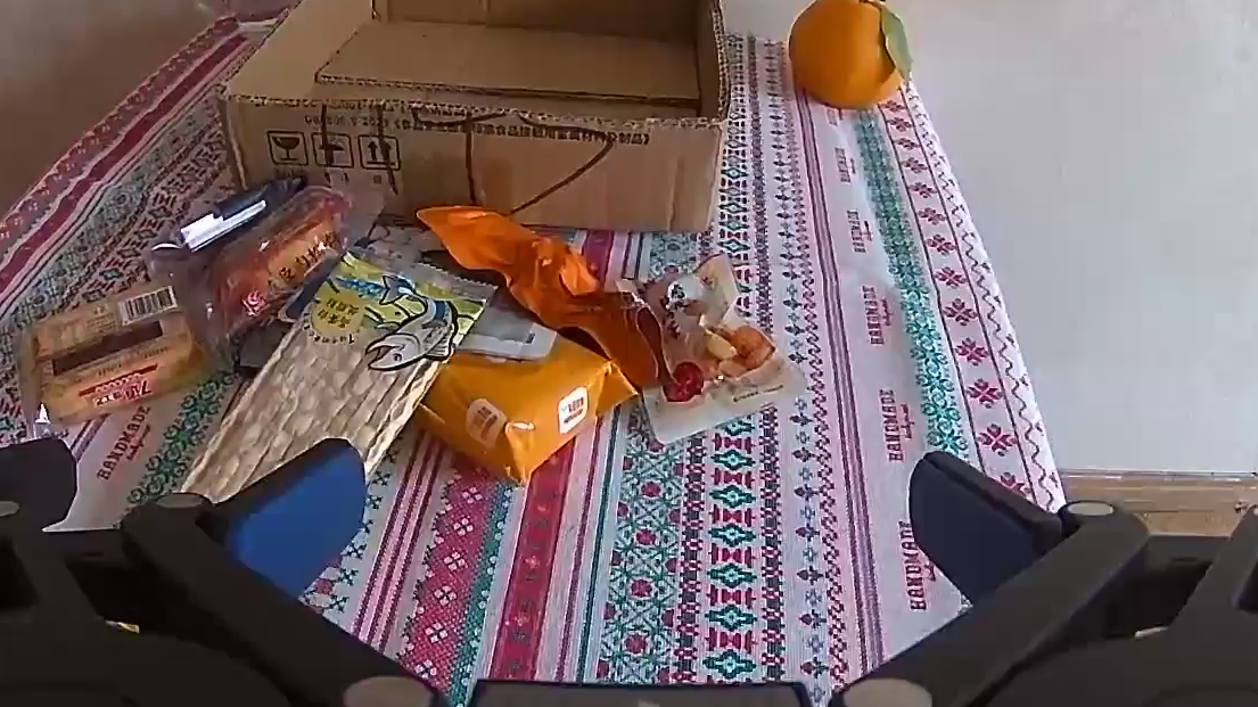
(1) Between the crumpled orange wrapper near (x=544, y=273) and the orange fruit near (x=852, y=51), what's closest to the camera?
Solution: crumpled orange wrapper
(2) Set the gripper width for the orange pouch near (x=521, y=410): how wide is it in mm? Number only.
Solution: 44
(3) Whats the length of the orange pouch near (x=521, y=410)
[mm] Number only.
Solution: 64
